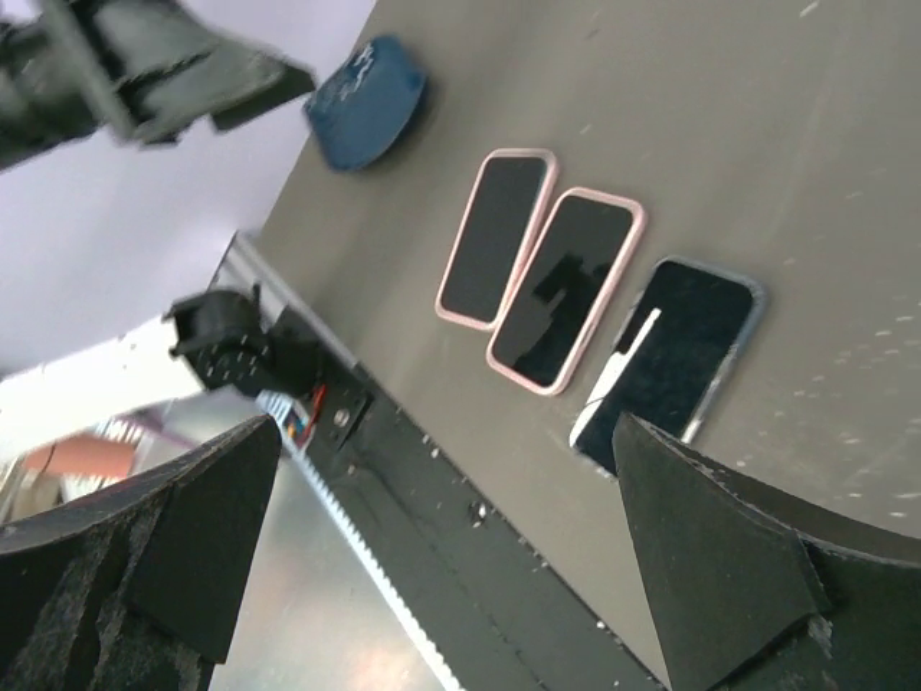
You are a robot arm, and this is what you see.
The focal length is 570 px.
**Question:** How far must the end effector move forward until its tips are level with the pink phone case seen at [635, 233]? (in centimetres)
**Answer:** Approx. 23.6 cm

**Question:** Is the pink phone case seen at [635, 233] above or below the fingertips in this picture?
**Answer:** Above

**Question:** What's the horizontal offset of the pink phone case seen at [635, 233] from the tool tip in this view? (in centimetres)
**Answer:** 12.7 cm to the right

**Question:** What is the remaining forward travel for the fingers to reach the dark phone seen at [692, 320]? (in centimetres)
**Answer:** Approx. 16.4 cm

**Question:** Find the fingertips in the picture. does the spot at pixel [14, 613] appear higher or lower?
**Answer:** Lower

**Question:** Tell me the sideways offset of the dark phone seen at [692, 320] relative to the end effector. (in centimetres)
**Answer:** 15.3 cm to the right

